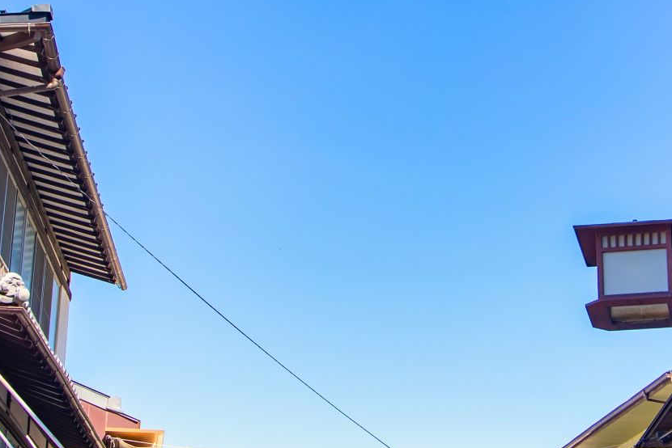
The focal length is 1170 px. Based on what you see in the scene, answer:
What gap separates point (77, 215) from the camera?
62.5ft

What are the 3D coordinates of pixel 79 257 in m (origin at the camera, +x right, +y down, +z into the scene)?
(-4.70, 0.62, 21.32)

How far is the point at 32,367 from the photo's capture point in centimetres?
1478

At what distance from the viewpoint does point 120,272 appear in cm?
2238

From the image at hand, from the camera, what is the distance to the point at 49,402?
54.5 feet

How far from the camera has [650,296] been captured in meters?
8.53

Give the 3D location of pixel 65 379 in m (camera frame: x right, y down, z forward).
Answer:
(-3.54, 2.04, 15.12)

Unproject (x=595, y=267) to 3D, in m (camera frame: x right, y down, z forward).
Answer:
(1.90, 0.33, 8.76)

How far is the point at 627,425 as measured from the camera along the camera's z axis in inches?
998

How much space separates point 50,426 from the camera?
18.1m

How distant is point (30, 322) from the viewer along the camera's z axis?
1229cm

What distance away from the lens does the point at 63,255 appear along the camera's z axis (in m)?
21.0
